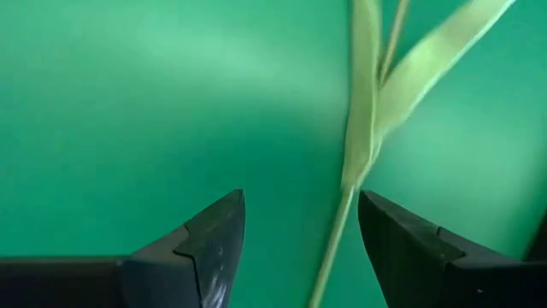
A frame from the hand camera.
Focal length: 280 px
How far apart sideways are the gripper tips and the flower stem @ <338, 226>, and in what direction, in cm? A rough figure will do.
Approximately 2 centimetres right.
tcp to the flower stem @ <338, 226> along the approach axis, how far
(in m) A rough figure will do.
Approx. 0.02 metres.
